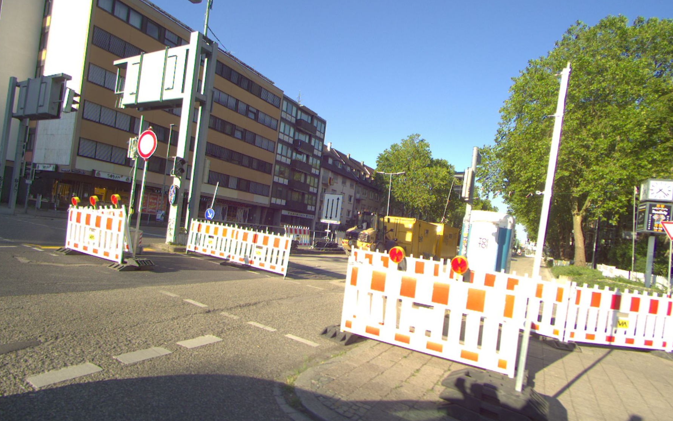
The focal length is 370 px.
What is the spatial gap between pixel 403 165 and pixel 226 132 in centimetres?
3977

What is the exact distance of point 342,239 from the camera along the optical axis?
19434 mm

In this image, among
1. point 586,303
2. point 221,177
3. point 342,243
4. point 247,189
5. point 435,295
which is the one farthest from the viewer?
point 247,189

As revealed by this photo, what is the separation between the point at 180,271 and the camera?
27.7ft

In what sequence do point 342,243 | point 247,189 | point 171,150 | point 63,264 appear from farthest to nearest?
point 247,189
point 171,150
point 342,243
point 63,264

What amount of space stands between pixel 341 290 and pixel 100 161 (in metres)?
29.1

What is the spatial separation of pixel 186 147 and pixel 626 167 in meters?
29.3

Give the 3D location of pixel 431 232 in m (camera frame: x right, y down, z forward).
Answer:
(6.94, 1.53, 27.18)

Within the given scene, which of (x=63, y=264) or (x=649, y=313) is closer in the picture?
(x=649, y=313)

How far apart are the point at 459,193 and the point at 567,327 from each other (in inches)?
2930

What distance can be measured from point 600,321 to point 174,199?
12817 millimetres

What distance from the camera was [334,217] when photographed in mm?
20624

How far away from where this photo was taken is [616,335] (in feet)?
26.5

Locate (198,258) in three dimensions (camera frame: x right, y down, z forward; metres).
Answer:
(-4.15, 1.39, 11.10)

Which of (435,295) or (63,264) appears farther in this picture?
(63,264)

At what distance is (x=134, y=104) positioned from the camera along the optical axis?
14267 millimetres

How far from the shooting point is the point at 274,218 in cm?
5187

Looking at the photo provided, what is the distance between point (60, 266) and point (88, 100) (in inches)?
1077

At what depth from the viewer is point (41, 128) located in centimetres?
3075

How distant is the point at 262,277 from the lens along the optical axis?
9.28m

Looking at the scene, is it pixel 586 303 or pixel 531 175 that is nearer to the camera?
pixel 586 303

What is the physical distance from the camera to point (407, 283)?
4674mm

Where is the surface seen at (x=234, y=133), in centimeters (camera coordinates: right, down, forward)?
(-1168, -847, 4265)
